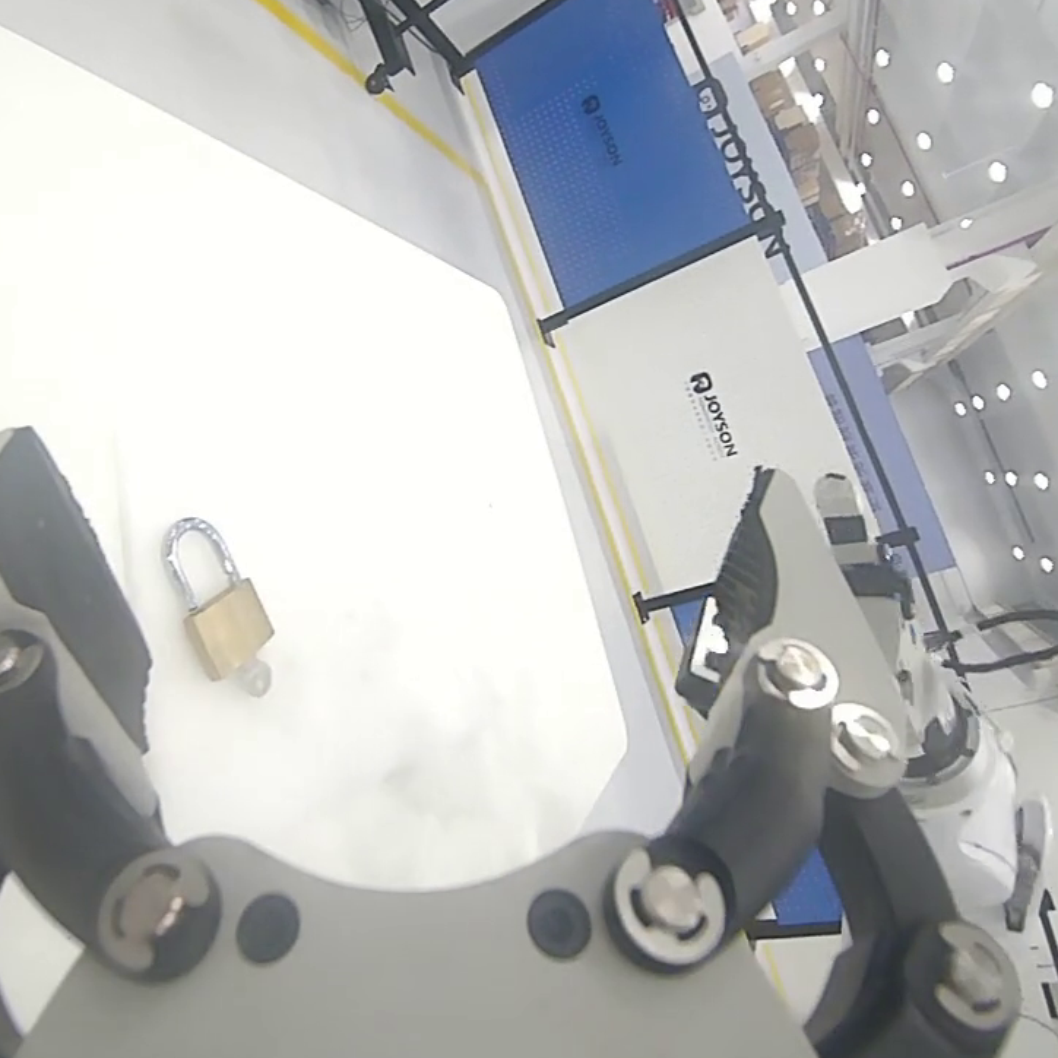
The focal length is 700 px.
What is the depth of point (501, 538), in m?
0.69
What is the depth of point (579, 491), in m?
3.19
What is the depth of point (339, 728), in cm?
40.5
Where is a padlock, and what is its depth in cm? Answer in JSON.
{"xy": [230, 627], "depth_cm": 35.1}
